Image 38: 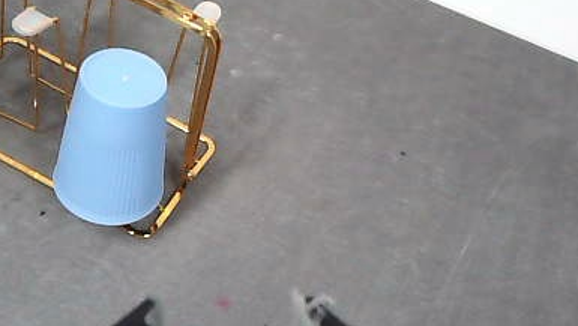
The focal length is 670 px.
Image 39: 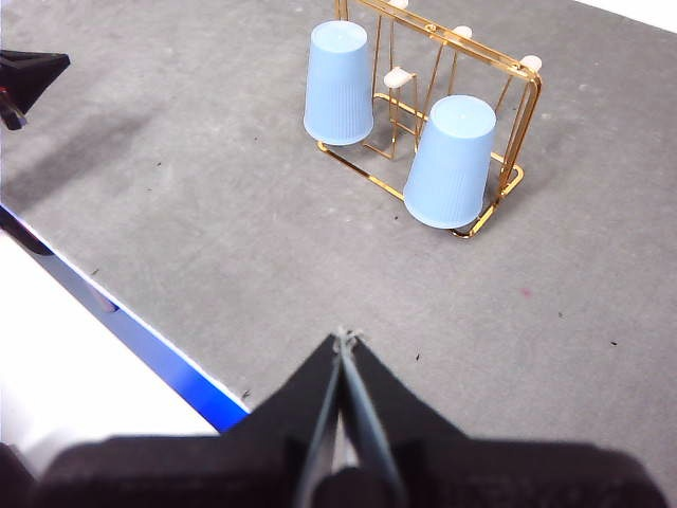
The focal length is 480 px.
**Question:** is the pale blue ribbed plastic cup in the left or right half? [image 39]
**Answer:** right

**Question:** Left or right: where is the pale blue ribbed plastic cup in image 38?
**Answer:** left

